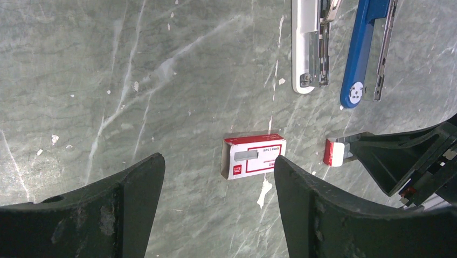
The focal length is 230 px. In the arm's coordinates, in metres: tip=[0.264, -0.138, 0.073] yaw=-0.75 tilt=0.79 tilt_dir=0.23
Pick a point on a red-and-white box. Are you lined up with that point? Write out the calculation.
Red-and-white box: pixel (251, 152)
Spot straight below the gripper: (183, 132)
Offset right in the picture ≈ 0.064 m
Offset up in the picture ≈ -0.026 m
Picture right, in the arm's axes = (cos(yaw), sin(yaw)) = (cos(-0.75), sin(-0.75)) = (0.732, -0.682)
Picture up, in the arm's axes = (-sin(yaw), cos(yaw)) = (0.682, 0.732)
Move = offset right × picture right + offset up × picture up = 0.064 × (0.732, -0.682) + (-0.026) × (0.682, 0.732) = (0.029, -0.063) m
Target = tip + move = (0.264, -0.138) + (0.029, -0.063) = (0.293, -0.201) m
Length of the move = √(0.029² + (-0.063)²) = 0.069 m
Lined up (within 0.02 m)? 0.069 ≥ 0.02, so no
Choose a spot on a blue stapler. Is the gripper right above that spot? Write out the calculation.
Blue stapler: pixel (365, 64)
Spot straight below the gripper: (183, 132)
Offset right in the picture ≈ 0.229 m
Offset up in the picture ≈ 0.062 m
Picture right, in the arm's axes = (cos(yaw), sin(yaw)) = (cos(-0.75), sin(-0.75)) = (0.732, -0.682)
Picture up, in the arm's axes = (-sin(yaw), cos(yaw)) = (0.682, 0.732)
Move = offset right × picture right + offset up × picture up = 0.229 × (0.732, -0.682) + 0.062 × (0.682, 0.732) = (0.210, -0.111) m
Target = tip + move = (0.264, -0.138) + (0.210, -0.111) = (0.474, -0.249) m
Length of the move = √(0.210² + (-0.111)²) = 0.238 m
Lined up (within 0.02 m)? 0.238 ≥ 0.02, so no
